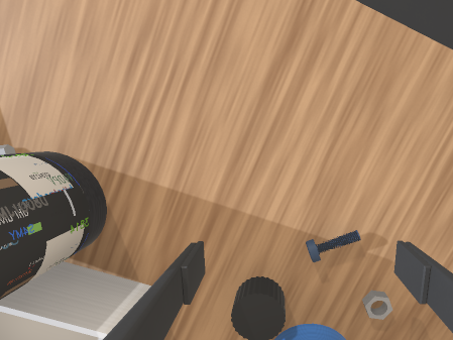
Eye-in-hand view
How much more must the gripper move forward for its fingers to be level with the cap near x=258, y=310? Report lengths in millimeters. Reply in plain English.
Looking down the gripper's axis, the fingertips are behind the cap near x=258, y=310 by 14 millimeters.
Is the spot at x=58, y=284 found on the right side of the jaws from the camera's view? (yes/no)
no
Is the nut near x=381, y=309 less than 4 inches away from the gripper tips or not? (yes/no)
yes
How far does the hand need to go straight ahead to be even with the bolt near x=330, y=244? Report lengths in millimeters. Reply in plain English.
The forward distance from the fingertips along the gripper's axis to the bolt near x=330, y=244 is 25 millimeters.
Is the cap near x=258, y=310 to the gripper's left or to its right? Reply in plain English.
Relative to my fingers, the cap near x=258, y=310 is on my left.
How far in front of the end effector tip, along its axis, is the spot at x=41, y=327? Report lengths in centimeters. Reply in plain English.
The axial distance from the jaws to the spot at x=41, y=327 is 3.0 centimeters.
